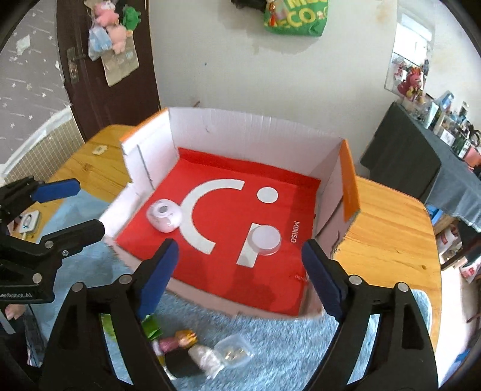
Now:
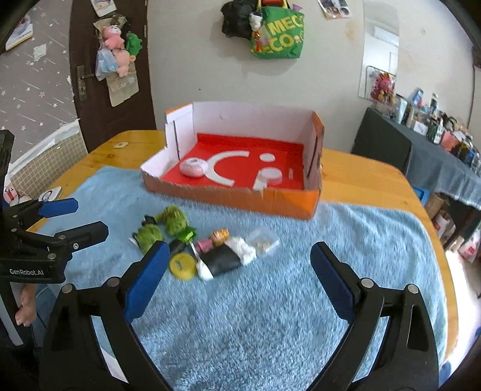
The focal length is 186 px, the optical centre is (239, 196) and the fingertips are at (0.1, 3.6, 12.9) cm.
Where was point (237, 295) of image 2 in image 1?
out of view
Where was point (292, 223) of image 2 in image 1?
[278, 323]
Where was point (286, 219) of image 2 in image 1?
[271, 318]
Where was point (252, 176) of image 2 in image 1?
[241, 235]
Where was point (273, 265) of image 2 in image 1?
[241, 376]
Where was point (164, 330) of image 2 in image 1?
out of view
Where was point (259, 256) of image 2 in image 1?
[228, 367]
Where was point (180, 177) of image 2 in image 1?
[147, 228]
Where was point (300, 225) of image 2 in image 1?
[287, 325]
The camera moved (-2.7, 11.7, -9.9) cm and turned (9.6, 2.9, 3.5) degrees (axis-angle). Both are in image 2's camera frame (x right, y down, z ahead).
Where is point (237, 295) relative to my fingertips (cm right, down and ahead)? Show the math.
Same point in image 1: out of view, so can't triangulate
Estimated depth ≈ 16.9 cm
Right of the camera ≈ -0.2 cm
Down from the camera ≈ 10.0 cm
From the fingertips = (right, down, depth) - fingertips = (-0.2, 10.0, 16.9) - (0.1, 3.6, 12.9) = (-0.3, 6.4, 4.0) cm
Would the fingertips close on that exact spot? no
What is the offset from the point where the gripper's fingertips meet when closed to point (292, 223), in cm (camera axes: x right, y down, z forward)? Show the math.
Same point in image 1: (278, 323)
Lens distortion: too large to triangulate
Estimated depth ≈ 23.6 cm
Right of the camera ≈ 7.1 cm
Down from the camera ≈ 3.5 cm
From the fingertips = (right, down, depth) - fingertips = (7.1, 3.5, 23.6) - (0.1, 3.6, 12.9) = (7.0, -0.1, 10.7) cm
Would the fingertips close on that exact spot? no
